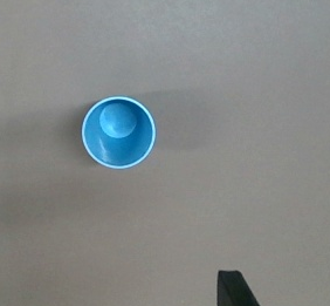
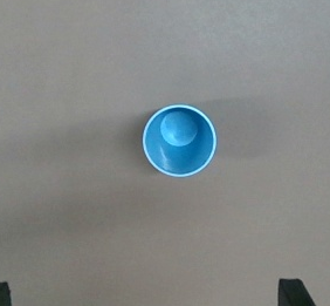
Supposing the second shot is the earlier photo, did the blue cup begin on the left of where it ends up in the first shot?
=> no
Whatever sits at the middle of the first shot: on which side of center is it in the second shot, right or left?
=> right
